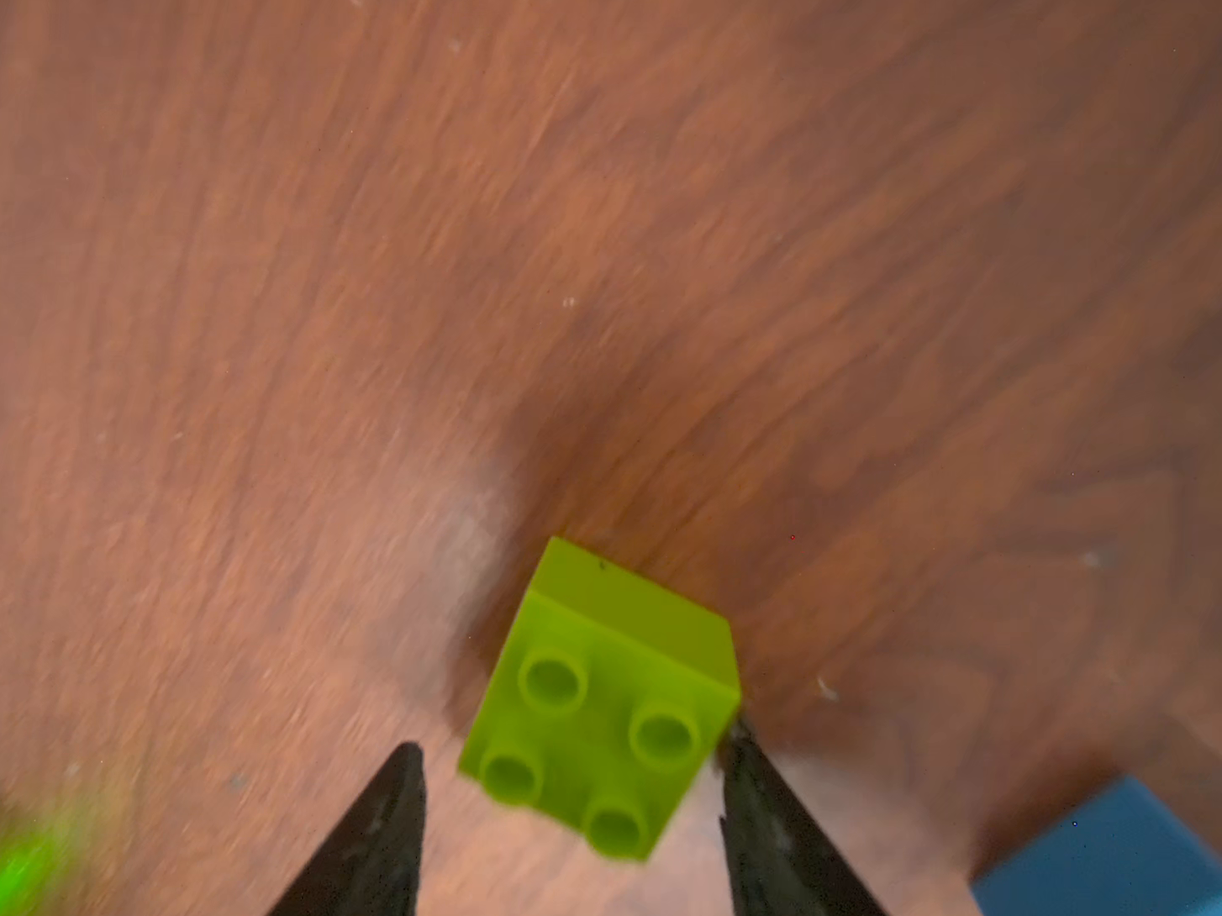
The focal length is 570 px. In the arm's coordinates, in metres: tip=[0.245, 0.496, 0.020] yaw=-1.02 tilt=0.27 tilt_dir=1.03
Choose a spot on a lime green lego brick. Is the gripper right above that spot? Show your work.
Lime green lego brick: at (615, 686)
Going straight down, the gripper lands at: (592, 779)
Offset right in the picture ≈ 0.004 m
Offset up in the picture ≈ 0.026 m
Picture right, in the arm's axes = (cos(yaw), sin(yaw)) = (cos(-1.02), sin(-1.02)) = (0.523, -0.852)
Picture up, in the arm's axes = (-sin(yaw), cos(yaw)) = (0.852, 0.523)
Move = offset right × picture right + offset up × picture up = 0.004 × (0.523, -0.852) + 0.026 × (0.852, 0.523) = (0.024, 0.010) m
Goal = tip + move = (0.245, 0.496) + (0.024, 0.010) = (0.269, 0.506) m
Distance to move = √(0.024² + 0.010²) = 0.026 m
Lined up (within 0.02 m)? 0.026 ≥ 0.02, so no
